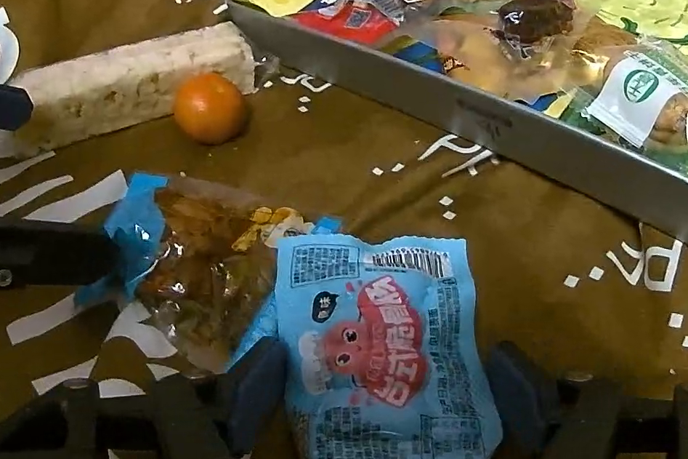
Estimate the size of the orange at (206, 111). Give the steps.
True span ≈ 3.1 cm
Opposite edges: (185, 133), (234, 85)
Apparent span = sqrt((234 - 185)^2 + (133 - 85)^2) = 69 px
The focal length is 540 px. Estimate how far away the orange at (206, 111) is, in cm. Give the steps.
Distance = focal length * true span / apparent span = 540 * 3.1 / 69 = 24.3 cm
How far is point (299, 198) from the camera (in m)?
0.210
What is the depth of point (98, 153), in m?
0.225
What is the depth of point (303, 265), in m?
0.175
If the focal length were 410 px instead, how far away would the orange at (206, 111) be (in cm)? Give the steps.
Distance = focal length * true span / apparent span = 410 * 3.1 / 69 = 18.4 cm
